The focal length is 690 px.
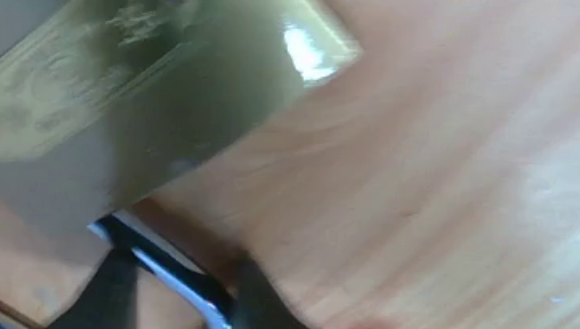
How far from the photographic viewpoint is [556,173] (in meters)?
0.136

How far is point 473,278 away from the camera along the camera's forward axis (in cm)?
15.6

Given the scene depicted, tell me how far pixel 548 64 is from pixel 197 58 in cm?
5.9

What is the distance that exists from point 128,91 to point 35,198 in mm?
31

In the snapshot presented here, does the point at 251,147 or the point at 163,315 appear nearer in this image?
the point at 251,147

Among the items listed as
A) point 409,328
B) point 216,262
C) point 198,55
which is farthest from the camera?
point 409,328

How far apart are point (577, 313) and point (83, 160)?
0.119m

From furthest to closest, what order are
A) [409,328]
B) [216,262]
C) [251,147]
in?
1. [409,328]
2. [216,262]
3. [251,147]

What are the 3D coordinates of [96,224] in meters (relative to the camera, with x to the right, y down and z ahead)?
(-0.038, 0.012, 0.130)

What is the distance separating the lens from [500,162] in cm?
13.3

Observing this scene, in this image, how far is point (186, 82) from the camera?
10.2 cm

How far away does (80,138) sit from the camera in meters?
0.108

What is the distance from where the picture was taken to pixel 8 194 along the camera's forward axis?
11.7 centimetres

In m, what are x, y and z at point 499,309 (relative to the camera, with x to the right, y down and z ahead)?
(0.047, 0.033, 0.164)

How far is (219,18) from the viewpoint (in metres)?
0.096

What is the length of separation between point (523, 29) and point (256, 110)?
0.044m

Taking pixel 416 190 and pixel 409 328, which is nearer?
pixel 416 190

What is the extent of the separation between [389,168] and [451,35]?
2.9 cm

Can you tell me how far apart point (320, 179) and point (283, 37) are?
0.040m

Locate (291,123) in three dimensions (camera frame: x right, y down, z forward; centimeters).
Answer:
(0.0, -0.7, 12.3)

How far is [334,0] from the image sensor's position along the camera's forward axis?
10.8cm

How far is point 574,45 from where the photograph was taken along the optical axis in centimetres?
11.7
